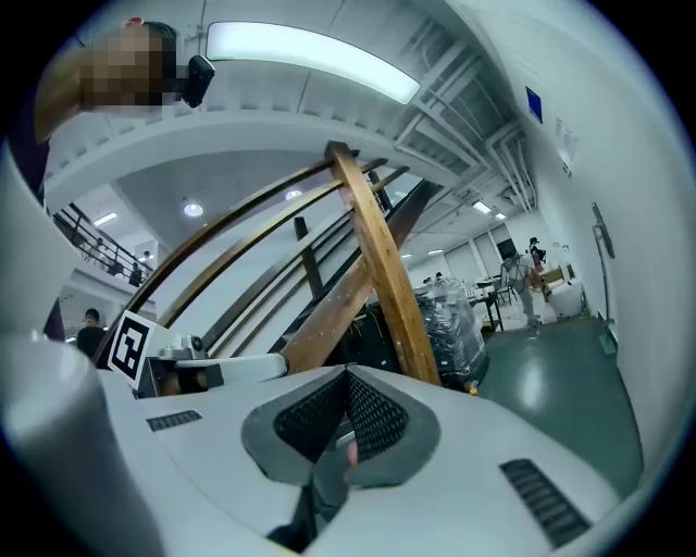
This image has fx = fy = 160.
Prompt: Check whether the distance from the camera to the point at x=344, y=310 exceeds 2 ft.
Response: Yes

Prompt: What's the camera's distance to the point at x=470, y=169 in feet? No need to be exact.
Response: 6

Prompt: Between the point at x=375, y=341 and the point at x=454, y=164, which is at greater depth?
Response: point at x=454, y=164

